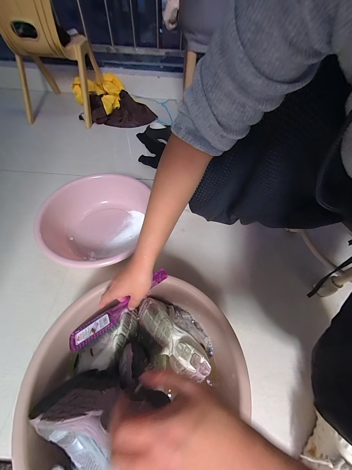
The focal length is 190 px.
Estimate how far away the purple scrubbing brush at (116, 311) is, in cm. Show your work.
Edges: (69, 345), (167, 276)
True size across the line of sight: about 24.7 cm
Apparent size = sqrt((167 - 69)^2 + (345 - 276)^2) = 120 px
Depth = focal length * true size / apparent size = 190 * 24.7 / 120 = 39.1 cm
